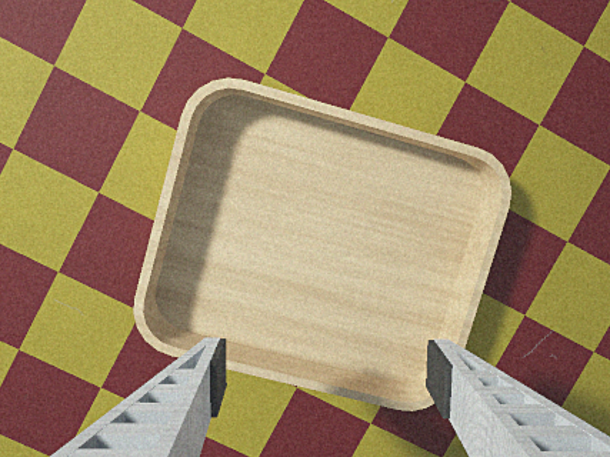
Query: What horizontal-and-vertical displacement aligns the gripper with the spot at (5, 257)? (in meters)
Result: The offset is 0.135 metres left and 0.018 metres up.
Query: Please say if the spot at (47, 110) is on the left or right of the tool.
Result: Left, no doubt.
Query: Operator here: in the gripper camera, should I jog up or down to aim at the tray at (317, 243)?
Result: It's up.
Query: Would the gripper still be short of the tray at (317, 243) after advancing 0.094 metres in the direction it points? Answer yes or no.
Result: no
Query: how far ahead along the gripper direction is the spot at (47, 110)
(in meters)
Result: 0.053 metres.
